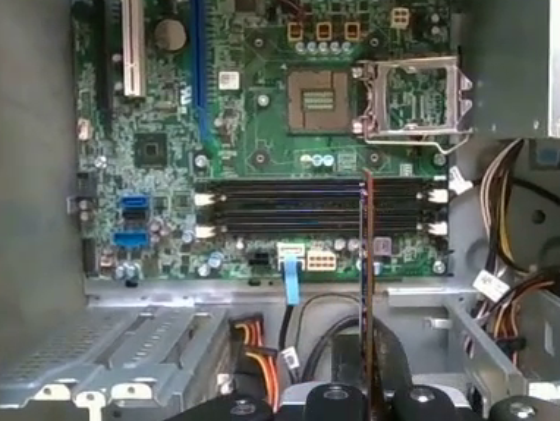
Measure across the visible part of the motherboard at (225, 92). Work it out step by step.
Actual span ≈ 24.4 cm
Endpoints: (76, 93), (458, 91)
Span in the image = √((458 - 76)² + (93 - 91)²) = 382 px
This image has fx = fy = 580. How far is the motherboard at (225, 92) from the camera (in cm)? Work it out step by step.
Distance from the camera = focal length · actual span / span in the image = 580 · 24.4 / 382 = 37.0 cm
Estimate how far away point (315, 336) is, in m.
0.41
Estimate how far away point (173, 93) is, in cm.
37.6
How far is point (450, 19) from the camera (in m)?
0.38
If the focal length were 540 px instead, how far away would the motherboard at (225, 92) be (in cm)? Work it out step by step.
Distance from the camera = focal length · actual span / span in the image = 540 · 24.4 / 382 = 34.5 cm
